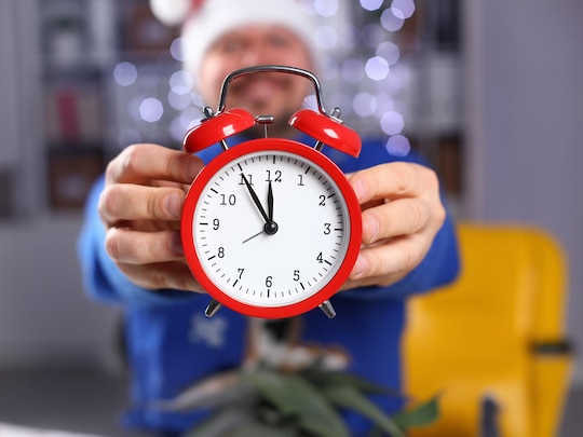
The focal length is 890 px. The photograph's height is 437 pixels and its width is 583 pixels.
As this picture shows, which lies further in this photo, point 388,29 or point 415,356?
point 388,29

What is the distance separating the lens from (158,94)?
14.1ft

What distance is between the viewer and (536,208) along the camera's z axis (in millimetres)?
4094

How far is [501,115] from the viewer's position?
13.5ft

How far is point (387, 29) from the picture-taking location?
4.14 m

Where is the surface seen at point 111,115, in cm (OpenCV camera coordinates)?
(-88, -50, 435)

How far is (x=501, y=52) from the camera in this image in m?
4.08

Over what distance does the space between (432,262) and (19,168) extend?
376 centimetres

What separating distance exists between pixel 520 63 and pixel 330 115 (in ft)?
12.2

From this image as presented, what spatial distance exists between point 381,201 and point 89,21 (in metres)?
3.92

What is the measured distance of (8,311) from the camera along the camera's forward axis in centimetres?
420

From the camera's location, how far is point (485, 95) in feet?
13.5

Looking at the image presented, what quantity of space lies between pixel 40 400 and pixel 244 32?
2.97m

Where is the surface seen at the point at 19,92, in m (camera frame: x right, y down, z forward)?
(-1.30, -0.60, 4.24)

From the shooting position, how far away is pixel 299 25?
1107mm

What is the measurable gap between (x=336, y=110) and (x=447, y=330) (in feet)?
4.91

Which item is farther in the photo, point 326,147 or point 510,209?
point 510,209

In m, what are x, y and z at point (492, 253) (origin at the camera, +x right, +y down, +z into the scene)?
(0.45, 0.08, 2.02)

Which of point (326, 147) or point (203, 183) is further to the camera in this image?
point (326, 147)

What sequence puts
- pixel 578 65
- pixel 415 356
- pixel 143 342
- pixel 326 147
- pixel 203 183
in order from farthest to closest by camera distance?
pixel 578 65
pixel 415 356
pixel 143 342
pixel 326 147
pixel 203 183

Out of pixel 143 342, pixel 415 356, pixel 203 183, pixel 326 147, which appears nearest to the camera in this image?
pixel 203 183

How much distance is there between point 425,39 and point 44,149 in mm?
1897

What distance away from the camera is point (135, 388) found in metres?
1.37
